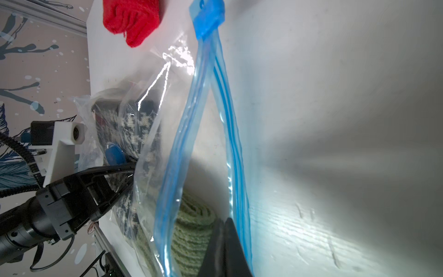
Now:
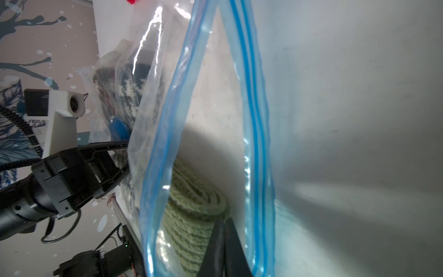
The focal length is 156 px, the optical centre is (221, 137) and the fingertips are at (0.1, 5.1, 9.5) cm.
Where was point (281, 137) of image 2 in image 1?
[252, 163]
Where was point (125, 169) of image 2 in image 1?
[121, 191]
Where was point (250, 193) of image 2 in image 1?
[233, 206]
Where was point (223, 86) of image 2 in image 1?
[212, 123]
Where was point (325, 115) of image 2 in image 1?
[278, 149]
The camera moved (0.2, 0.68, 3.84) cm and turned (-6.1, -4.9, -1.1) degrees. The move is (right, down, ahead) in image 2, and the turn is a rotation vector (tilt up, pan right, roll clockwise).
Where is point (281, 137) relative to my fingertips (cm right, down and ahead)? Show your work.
In image 1: (252, 163)
Lens distortion: small, but non-square pixels can throw off triangulation
Depth ≈ 9.4 cm
Right of the camera = (x - centre x) × depth / focal length = (281 - 221) × 9.4 / 156 = 3.6 cm
Down from the camera = (y - centre y) × depth / focal length = (137 - 137) × 9.4 / 156 = 0.0 cm
Offset = (right, down, depth) - fingertips = (3.6, 0.0, 9.4) - (0.1, 5.1, 9.5) = (3.5, -5.1, -0.1) cm
Is that point where the fingertips would close? no
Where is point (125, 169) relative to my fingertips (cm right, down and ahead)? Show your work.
In image 1: (121, 191)
Lens distortion: small
Without the rotation = (121, 191) rotated by (6.1, 4.9, 1.1) degrees = (141, 169)
Parallax in x = 141 - 125 = 16 px
Pixels from centre = 141 - 221 = -80 px
Depth = (focal length × move right - pixels from centre × move ahead) / parallax = (156 × 0.2 - (-80) × 3.84) / 16 = (31.2 - (-307.2)) / 16 = 338.4 / 16 = 21.1 cm
Right of the camera ≈ -13.1 cm
Down from the camera ≈ 4.1 cm
Offset = (right, down, depth) - fingertips = (-13.1, 4.1, 21.1) - (0.1, 5.1, 9.5) = (-13.2, -1.0, 11.6) cm
Is that point where the fingertips would close? no
